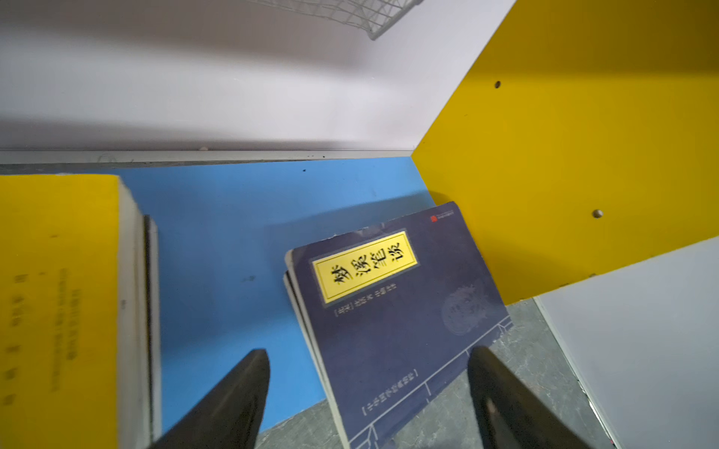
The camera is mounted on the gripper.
hand lined up w/ the top navy book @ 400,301 to within 4 centimeters? Format: JSON

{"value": false}

hand lined up w/ the pale-yellow label @ 365,264 to within 1.8 centimeters? Format: JSON

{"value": false}

After a 18 centimeters push forward along its pointing axis, is the end effector still shy of the pale-yellow label @ 365,264? Format: JSON

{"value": false}

